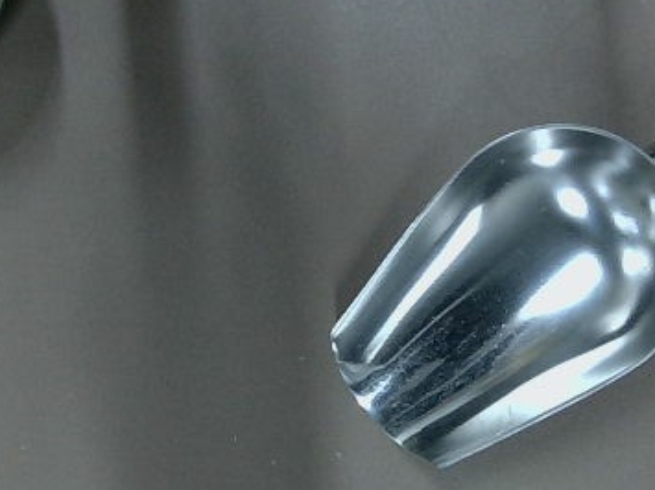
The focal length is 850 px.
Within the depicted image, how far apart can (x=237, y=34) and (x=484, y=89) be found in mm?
105

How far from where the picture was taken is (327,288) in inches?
13.91

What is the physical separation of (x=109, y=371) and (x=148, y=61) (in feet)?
0.43

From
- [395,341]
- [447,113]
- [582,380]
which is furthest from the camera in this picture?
[447,113]

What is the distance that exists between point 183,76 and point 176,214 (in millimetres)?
58

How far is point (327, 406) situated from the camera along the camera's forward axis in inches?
13.78

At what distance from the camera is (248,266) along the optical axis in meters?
0.36

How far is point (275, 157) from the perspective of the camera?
360 millimetres

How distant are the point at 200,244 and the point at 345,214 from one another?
62 mm

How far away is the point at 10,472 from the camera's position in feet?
1.20

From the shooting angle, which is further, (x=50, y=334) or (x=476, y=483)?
(x=50, y=334)

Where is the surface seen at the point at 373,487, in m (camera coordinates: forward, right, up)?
(0.345, 0.019, -0.100)

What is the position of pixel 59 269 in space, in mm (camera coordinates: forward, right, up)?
(370, -112, -11)

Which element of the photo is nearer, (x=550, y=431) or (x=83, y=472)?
(x=550, y=431)

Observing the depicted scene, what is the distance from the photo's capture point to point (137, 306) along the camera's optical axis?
364 mm

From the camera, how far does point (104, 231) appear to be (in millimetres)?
368

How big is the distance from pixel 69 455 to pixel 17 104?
150 millimetres

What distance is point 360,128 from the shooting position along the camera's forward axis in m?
0.36

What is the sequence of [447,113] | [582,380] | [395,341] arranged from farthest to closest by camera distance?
[447,113] → [395,341] → [582,380]

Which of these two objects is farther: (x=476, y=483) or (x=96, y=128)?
(x=96, y=128)

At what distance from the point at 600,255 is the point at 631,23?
0.10 meters

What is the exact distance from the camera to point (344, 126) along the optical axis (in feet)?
1.17

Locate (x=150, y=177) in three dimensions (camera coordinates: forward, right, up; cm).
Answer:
(36.7, -7.3, 2.8)
